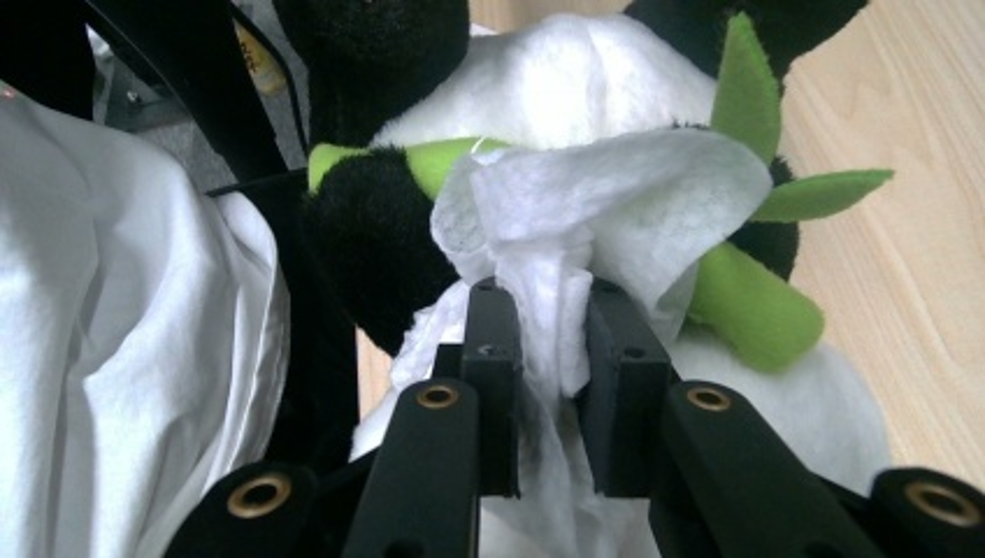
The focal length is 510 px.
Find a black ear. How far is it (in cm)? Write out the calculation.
Position in the image: (389, 273)
Edge pixels: (337, 166), (416, 310)
Size in pixels = √((416 − 337)² + (310 − 166)²) = 164 px
Physical size ≈ 4.4 cm
Depth = focal length × physical size / size in pixels = 510 × 4.4 / 164 = 13.7 cm
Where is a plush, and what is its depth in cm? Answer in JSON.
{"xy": [535, 110], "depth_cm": 13.7}
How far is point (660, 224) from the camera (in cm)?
9.0
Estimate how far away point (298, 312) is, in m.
0.340
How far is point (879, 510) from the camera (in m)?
0.054
